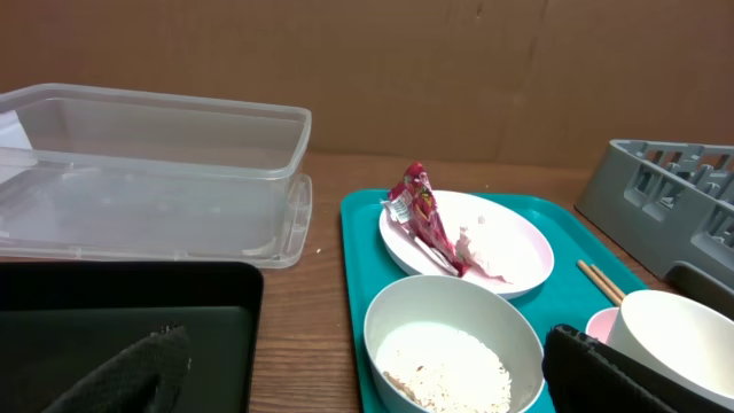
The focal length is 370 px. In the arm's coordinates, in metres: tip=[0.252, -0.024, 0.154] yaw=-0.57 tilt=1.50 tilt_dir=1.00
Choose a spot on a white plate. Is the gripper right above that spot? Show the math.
White plate: pixel (521, 254)
Where the gripper would land: below the picture
Gap right in the picture ≈ 0.189 m
Gap up in the picture ≈ 0.265 m
Picture right, in the arm's axes = (cos(yaw), sin(yaw)) = (cos(-0.57), sin(-0.57)) = (0.842, -0.540)
Picture up, in the arm's axes = (-sin(yaw), cos(yaw)) = (0.540, 0.842)
Move = gap right × picture right + gap up × picture up = 0.189 × (0.842, -0.540) + 0.265 × (0.540, 0.842) = (0.302, 0.121) m
Goal = tip + move = (0.252, -0.024) + (0.302, 0.121) = (0.554, 0.097) m
Distance to move = √(0.302² + 0.121²) = 0.325 m
Lined up (within 0.02 m)? 0.325 ≥ 0.02, so no
